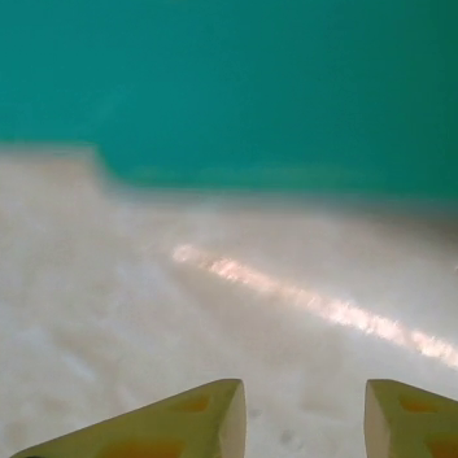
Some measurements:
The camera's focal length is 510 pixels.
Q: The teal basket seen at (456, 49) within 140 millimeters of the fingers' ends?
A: Yes.
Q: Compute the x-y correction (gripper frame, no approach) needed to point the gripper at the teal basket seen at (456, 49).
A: 37 millimeters right and 54 millimeters up.
